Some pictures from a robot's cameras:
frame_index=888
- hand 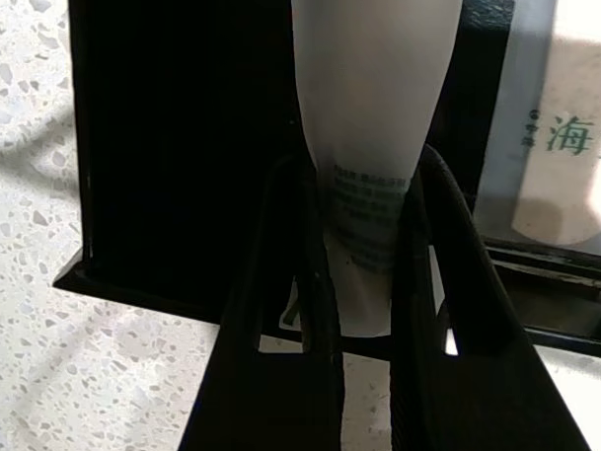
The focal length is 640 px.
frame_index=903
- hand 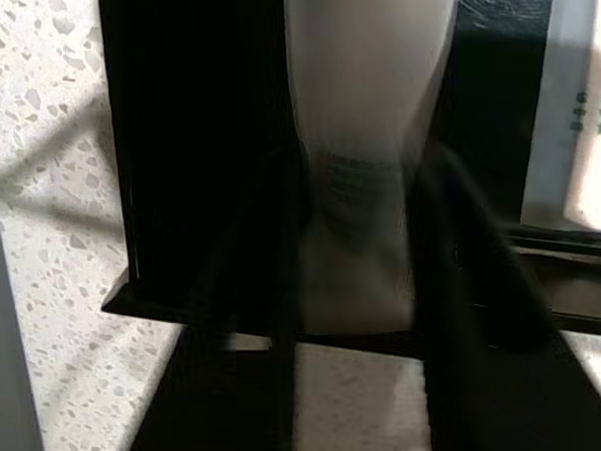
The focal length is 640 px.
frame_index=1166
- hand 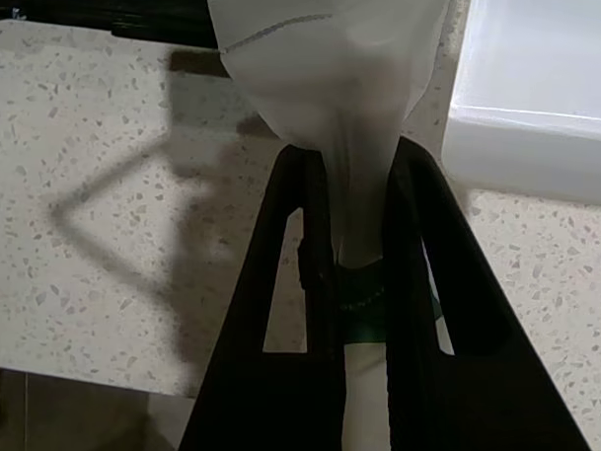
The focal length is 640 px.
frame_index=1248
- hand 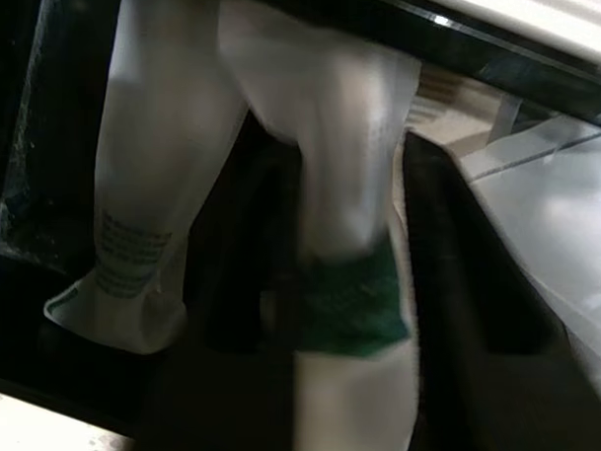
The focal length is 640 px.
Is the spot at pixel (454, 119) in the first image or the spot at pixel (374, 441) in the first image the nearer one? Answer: spot at pixel (454, 119) in the first image
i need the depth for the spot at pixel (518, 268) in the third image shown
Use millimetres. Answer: 289
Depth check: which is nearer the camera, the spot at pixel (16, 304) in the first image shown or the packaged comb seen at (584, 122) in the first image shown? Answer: packaged comb seen at (584, 122) in the first image shown
